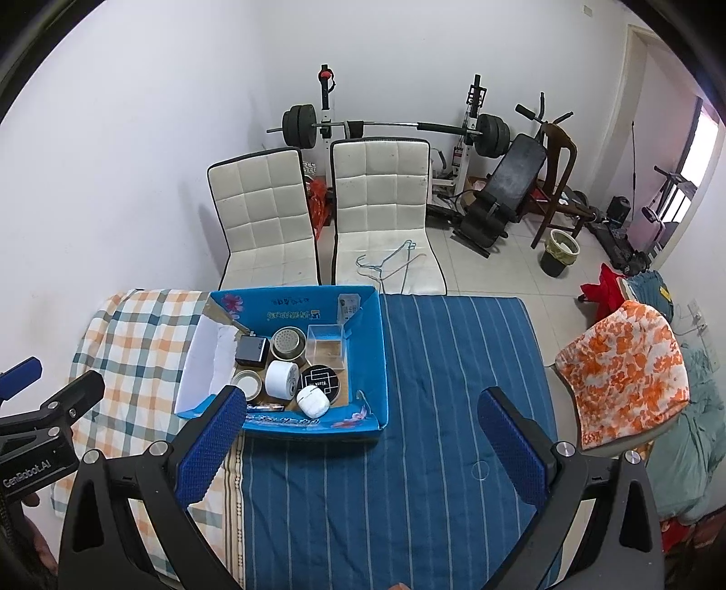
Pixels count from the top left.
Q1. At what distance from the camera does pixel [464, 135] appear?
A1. The depth is 1.50 m.

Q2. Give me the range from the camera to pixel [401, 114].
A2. About 1.66 m from the camera.

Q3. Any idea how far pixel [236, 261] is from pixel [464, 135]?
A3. It's about 1.59 m.

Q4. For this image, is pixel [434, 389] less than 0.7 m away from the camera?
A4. Yes

